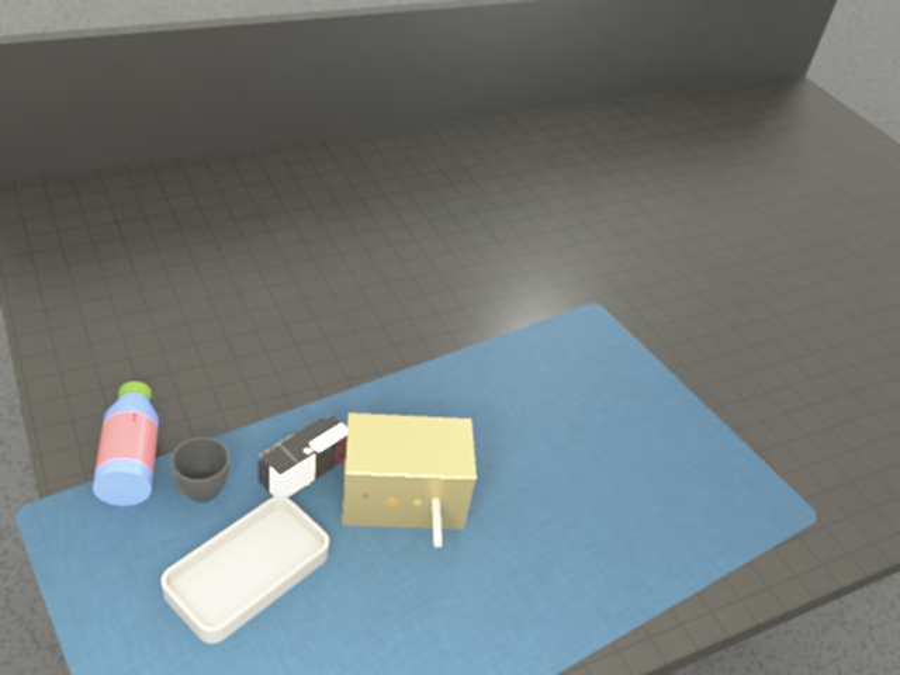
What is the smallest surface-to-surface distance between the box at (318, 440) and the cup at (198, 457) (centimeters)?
approximately 2.5 cm
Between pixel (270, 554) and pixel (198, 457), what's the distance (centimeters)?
approximately 12.0 cm
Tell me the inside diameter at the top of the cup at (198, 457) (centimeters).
approximately 4.7 cm
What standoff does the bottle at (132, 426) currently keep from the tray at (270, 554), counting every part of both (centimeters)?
approximately 7.7 cm
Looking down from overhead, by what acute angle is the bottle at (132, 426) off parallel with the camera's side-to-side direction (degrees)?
approximately 82°
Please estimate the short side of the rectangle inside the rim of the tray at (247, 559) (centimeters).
approximately 6.8 cm
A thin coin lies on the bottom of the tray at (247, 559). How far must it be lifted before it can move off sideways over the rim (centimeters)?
approximately 1.7 cm
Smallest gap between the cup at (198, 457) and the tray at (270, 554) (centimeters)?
approximately 3.8 cm
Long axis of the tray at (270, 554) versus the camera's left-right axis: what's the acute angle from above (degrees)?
approximately 47°
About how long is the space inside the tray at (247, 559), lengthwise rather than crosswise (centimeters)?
approximately 12.9 cm
